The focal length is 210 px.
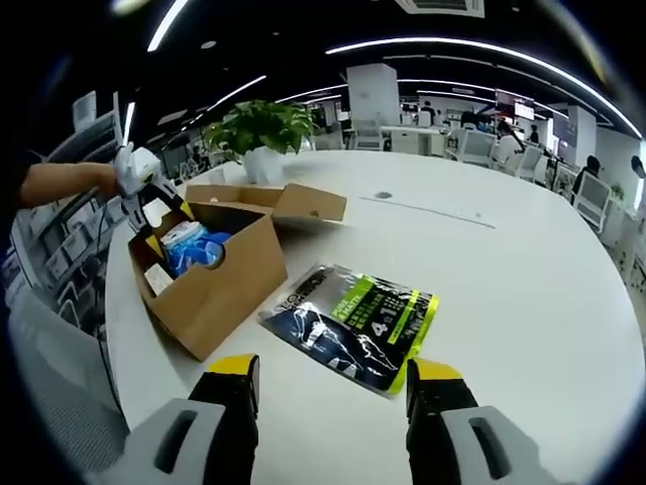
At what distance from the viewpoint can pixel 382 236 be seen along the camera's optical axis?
319 millimetres

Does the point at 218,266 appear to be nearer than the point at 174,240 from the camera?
Yes

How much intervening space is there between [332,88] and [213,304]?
6.293 meters

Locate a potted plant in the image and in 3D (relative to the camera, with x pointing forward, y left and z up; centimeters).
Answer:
(260, 131), at (55.0, 22.2, 39.8)

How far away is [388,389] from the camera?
0.473 feet

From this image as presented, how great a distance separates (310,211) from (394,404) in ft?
0.764

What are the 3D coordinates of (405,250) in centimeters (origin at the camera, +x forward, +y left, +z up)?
(28.7, -10.2, 1.4)

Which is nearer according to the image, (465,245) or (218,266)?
(218,266)

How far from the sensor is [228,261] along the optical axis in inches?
7.25

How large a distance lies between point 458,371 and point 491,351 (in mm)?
42

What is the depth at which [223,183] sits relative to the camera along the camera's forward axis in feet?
2.288

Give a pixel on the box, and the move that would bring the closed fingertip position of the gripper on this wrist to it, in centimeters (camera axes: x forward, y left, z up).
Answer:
[217,284], offset (5.1, 11.9, 3.2)

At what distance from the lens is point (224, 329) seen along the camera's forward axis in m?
0.196

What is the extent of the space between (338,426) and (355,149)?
3555mm

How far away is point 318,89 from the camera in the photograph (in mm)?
4449

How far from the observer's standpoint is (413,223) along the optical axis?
0.343m

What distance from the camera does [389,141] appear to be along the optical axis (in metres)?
2.773

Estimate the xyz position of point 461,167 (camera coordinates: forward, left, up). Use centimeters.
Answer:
(67.0, -50.9, 36.5)

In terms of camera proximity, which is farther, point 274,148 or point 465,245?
point 274,148
